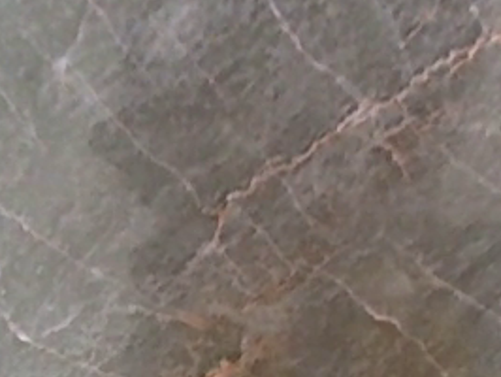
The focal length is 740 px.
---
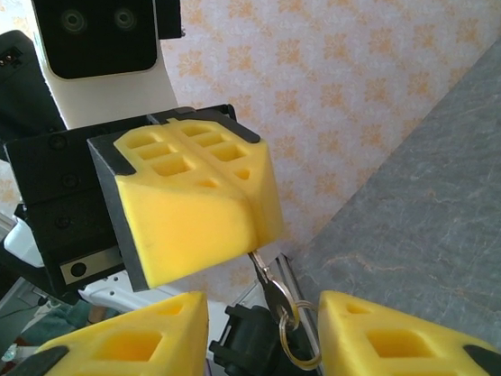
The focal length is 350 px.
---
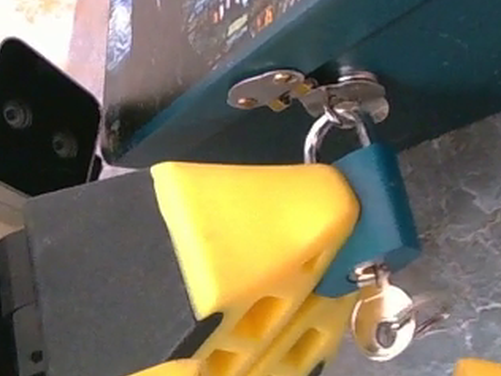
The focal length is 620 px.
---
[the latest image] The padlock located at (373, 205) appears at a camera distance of 12.4cm.
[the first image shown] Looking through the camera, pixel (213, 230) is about 8.3cm away.
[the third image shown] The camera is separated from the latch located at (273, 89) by 13.0cm.
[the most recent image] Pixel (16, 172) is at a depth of 17.6cm.
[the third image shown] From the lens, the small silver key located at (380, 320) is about 12.5cm away.
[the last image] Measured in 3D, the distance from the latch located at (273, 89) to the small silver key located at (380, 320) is 5.2cm.
